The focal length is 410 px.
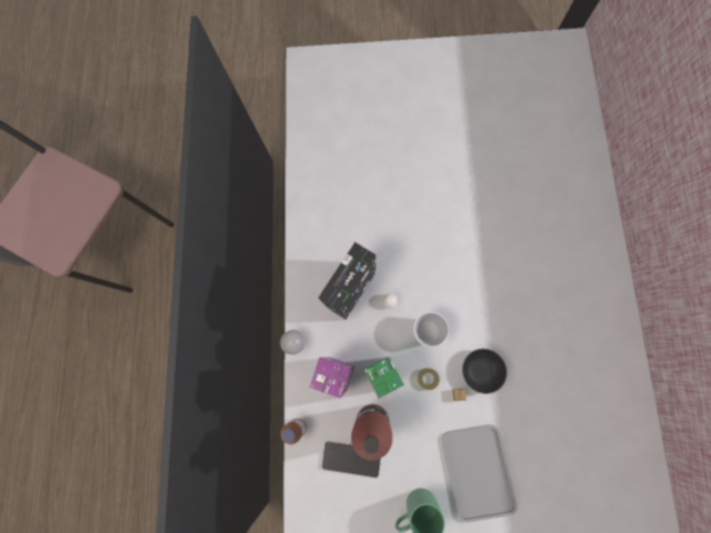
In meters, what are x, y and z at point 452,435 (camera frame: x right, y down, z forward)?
(0.252, 0.440, 1.062)

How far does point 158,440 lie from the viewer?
186.4 centimetres

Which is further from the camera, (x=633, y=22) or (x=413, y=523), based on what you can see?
(x=633, y=22)

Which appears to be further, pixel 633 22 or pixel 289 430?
pixel 633 22

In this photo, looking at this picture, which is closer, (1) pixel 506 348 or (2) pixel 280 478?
(1) pixel 506 348

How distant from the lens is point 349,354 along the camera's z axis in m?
1.123

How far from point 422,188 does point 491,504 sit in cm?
86.3

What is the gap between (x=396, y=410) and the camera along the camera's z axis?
1085 mm

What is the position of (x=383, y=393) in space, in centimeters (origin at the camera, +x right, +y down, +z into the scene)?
(6.2, 27.9, 89.6)

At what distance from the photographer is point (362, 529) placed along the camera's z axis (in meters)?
1.027

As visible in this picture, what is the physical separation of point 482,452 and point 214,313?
859 mm

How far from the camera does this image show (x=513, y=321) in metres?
1.121

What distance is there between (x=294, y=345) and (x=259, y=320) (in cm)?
72.6

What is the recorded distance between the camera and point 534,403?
3.516 ft

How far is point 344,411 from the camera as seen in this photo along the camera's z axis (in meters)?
1.091

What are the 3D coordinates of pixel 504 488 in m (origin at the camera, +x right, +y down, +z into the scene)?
(0.376, 0.557, 1.029)

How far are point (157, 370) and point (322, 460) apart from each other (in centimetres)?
122.2

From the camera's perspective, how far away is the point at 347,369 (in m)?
0.893

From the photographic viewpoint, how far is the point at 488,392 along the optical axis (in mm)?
1053

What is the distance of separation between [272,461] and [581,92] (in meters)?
1.849

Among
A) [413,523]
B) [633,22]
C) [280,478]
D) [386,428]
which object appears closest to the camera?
[386,428]

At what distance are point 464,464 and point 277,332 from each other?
44.41 inches

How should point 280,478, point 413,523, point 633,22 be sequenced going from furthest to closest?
point 280,478 > point 633,22 > point 413,523
